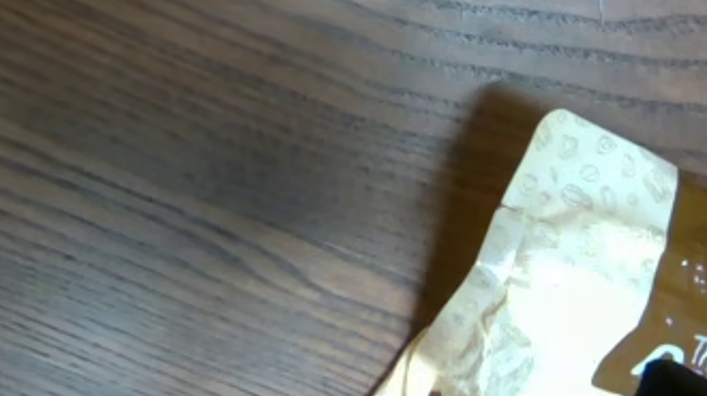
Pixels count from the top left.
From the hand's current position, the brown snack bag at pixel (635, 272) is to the right.
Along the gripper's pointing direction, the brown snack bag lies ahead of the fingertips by seven centimetres.
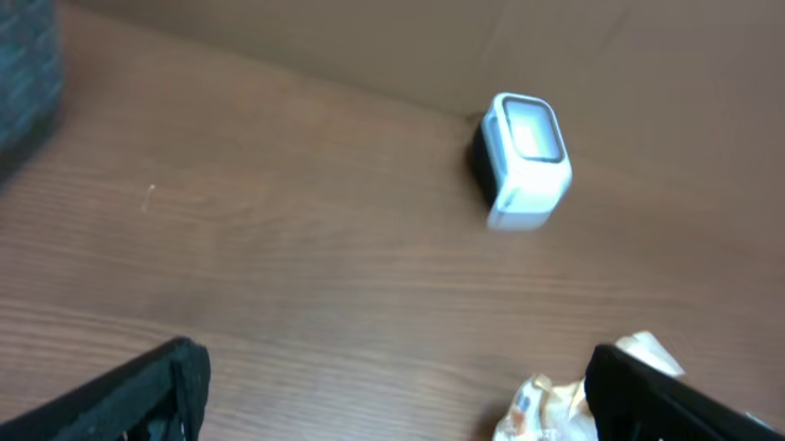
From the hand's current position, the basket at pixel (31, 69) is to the left.
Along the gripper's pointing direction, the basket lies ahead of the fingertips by twenty-three centimetres.
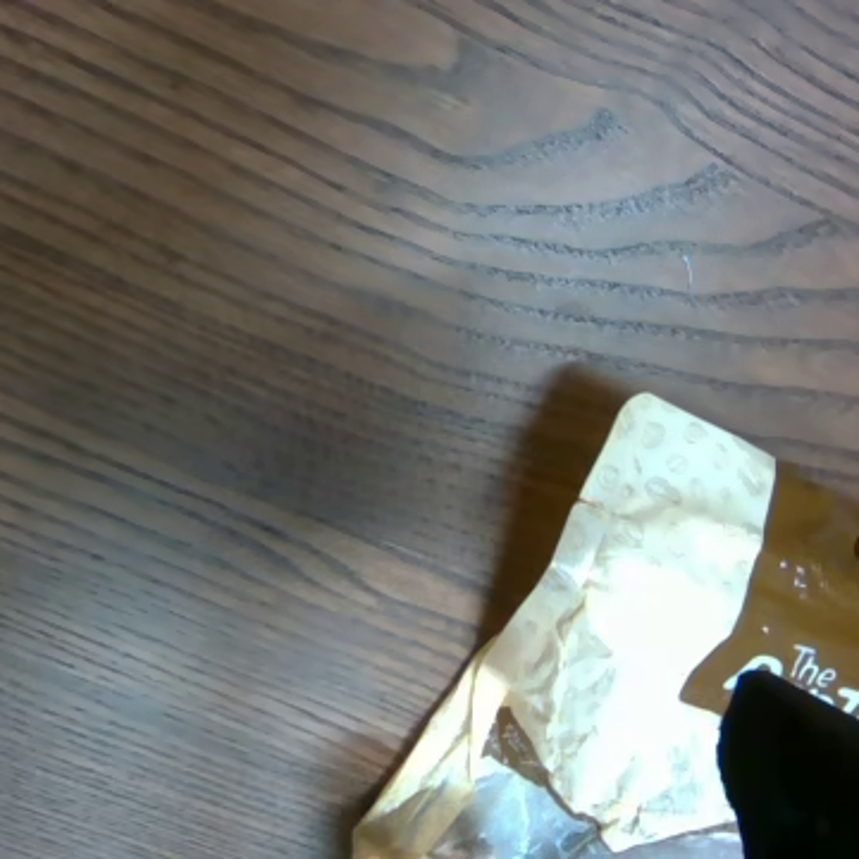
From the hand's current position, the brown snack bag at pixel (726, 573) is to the right.
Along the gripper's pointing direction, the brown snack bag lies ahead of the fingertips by seven centimetres.
